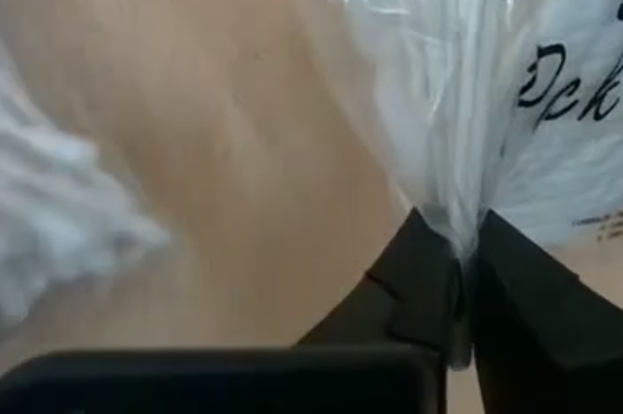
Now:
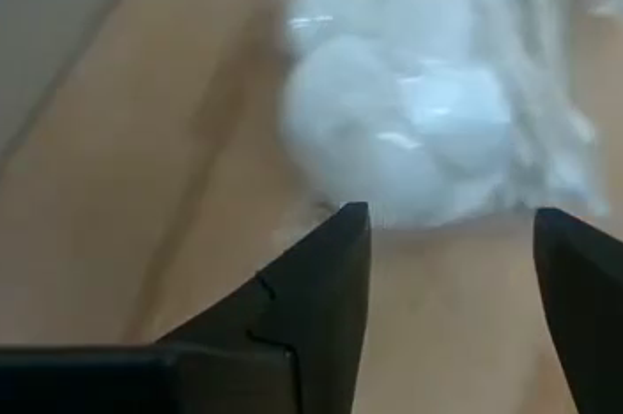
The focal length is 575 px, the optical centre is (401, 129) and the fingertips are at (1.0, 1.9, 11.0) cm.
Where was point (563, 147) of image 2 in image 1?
[47, 194]
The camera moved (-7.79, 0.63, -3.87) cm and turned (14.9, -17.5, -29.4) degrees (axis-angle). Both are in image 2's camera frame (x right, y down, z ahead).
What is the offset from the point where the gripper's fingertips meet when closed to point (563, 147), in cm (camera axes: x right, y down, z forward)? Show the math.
Same point in image 1: (47, 194)
Lens distortion: small
With the camera's turn undone = (47, 194) rotated by (-14.9, 17.5, 29.4) degrees = (222, 202)
Parallax in x = 222 - 563 = -341 px
Pixels from centre = 222 - 401 = -179 px
Depth = (focal length × move right - pixels from centre × move ahead) / parallax = (575 × (-7.79) - (-179) × (-3.87)) / (-341) = (-4479.25 - 692.73) / (-341) = -5171.98 / (-341) = 15.2 cm
Right of the camera = (x - centre x) × depth / focal length = (563 - 401) × 15.2 / 575 = 4.3 cm
Down from the camera = (y - centre y) × depth / focal length = (147 - 129) × 15.2 / 575 = 0.5 cm
Offset = (right, down, depth) - fingertips = (4.3, 0.5, 15.2) - (1.0, 1.9, 11.0) = (3.3, -1.4, 4.2) cm
Between the fingers? no
